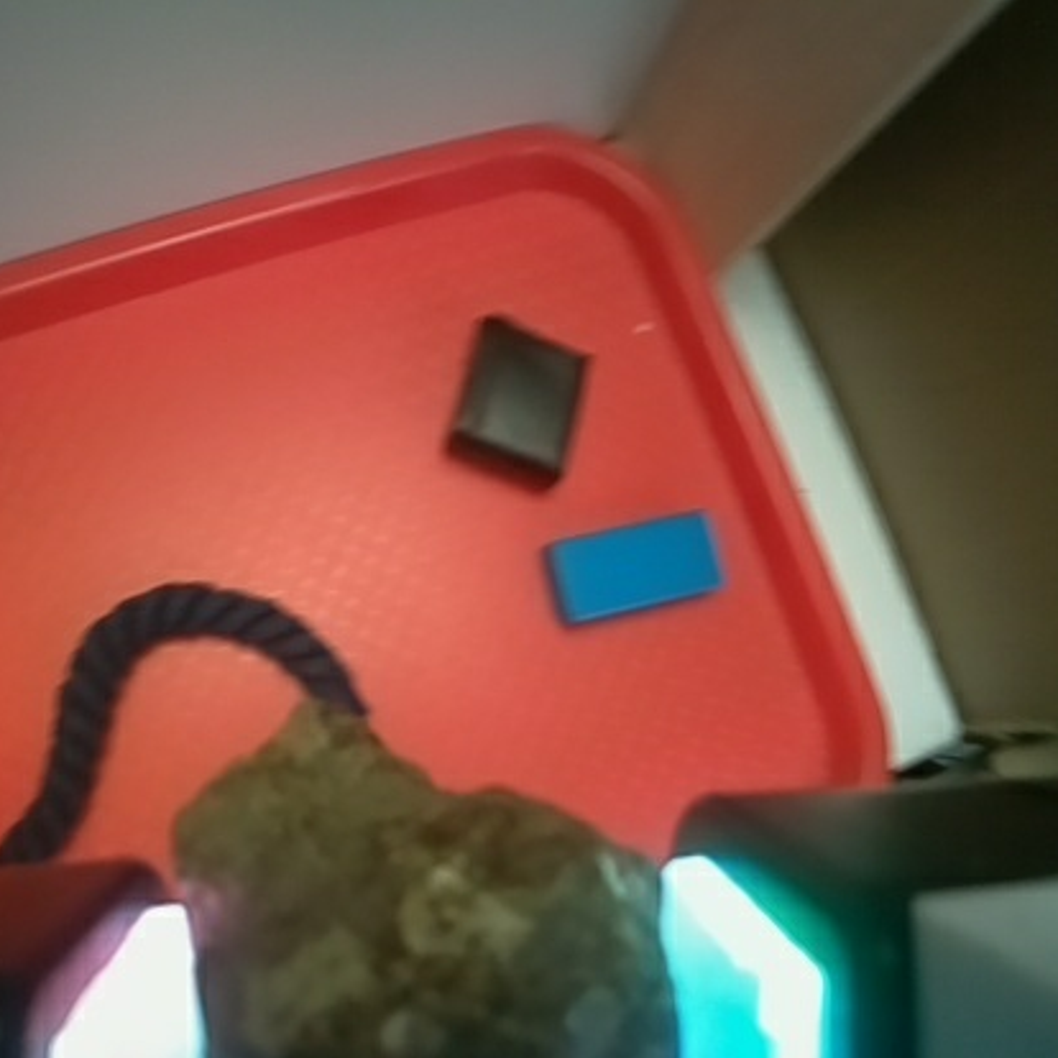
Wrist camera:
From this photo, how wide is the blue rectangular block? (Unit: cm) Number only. 3.0
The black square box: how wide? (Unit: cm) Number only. 4.1
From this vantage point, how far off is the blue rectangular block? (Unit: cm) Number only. 29.4
